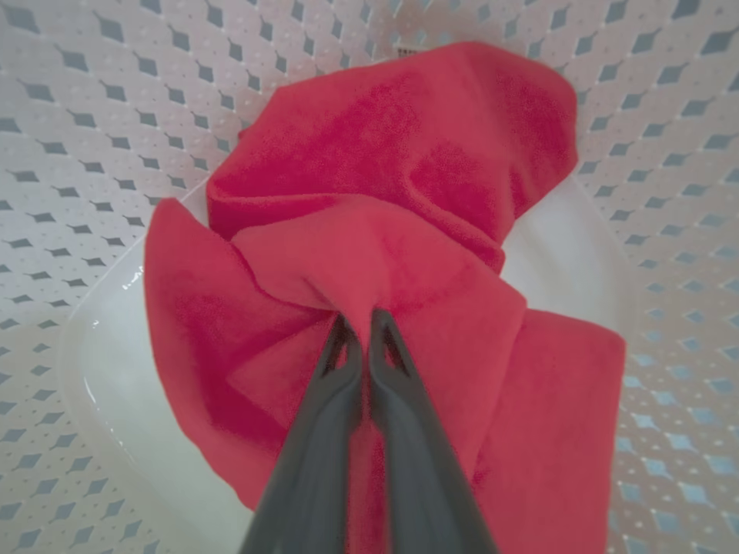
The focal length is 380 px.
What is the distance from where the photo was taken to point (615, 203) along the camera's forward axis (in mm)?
147

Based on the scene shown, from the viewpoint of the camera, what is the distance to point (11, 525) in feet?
0.436

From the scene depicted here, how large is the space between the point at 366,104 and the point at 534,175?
0.245 feet

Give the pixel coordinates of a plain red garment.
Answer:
(372, 231)

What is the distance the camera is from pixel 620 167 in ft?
0.453

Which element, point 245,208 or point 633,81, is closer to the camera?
point 633,81

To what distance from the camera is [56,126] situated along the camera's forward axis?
13.0 centimetres

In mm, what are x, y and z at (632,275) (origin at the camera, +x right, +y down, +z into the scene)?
(106, 0, 148)

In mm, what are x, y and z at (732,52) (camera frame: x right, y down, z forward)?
(93, -58, 91)

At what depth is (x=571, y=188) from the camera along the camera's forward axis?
0.532 feet

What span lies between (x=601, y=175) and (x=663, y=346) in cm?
6.9

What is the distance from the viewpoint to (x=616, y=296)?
0.156 meters

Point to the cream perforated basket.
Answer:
[727,193]

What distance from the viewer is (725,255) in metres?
0.113

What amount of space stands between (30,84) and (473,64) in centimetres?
15.4

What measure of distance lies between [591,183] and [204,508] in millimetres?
242

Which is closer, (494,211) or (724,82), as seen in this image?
(724,82)

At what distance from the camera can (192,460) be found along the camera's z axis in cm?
19.7
